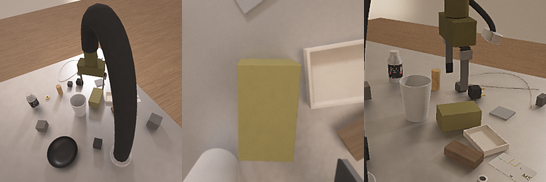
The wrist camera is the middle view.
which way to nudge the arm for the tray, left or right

right

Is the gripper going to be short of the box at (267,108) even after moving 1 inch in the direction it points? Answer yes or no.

yes

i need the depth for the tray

8.1 inches

